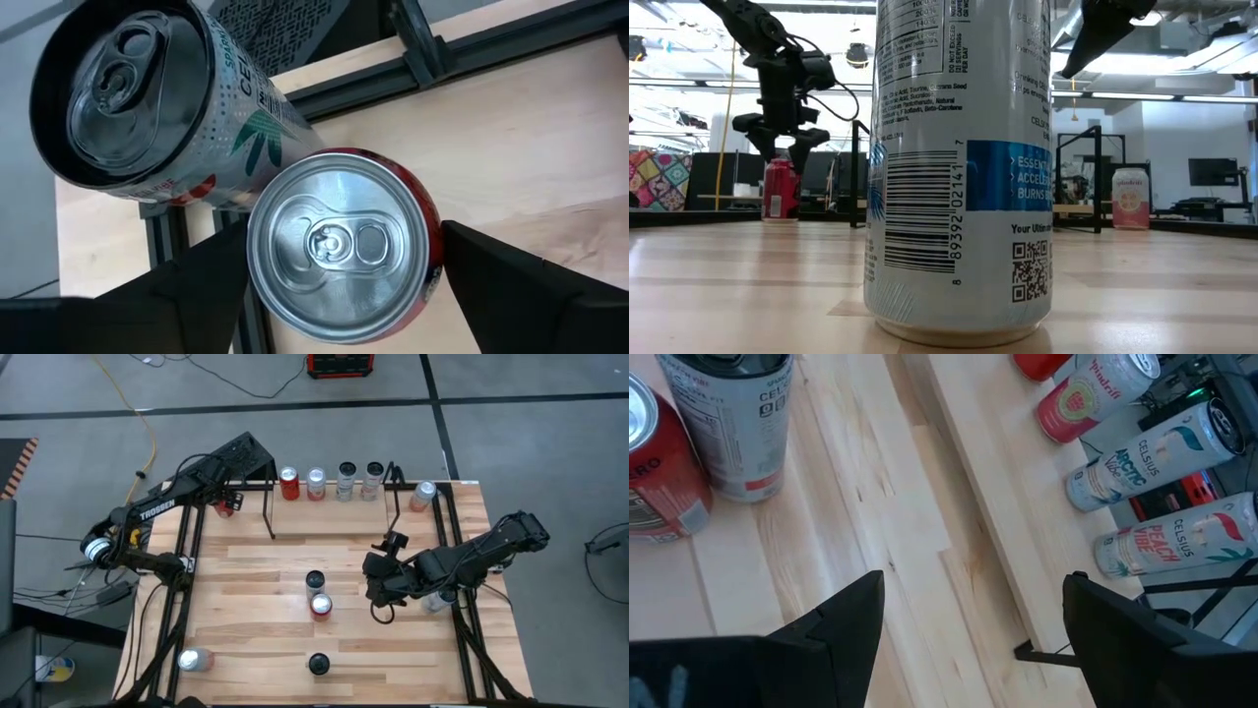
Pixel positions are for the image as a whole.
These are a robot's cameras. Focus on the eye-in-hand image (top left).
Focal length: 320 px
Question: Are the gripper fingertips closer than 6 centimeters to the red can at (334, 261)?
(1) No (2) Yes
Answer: 2

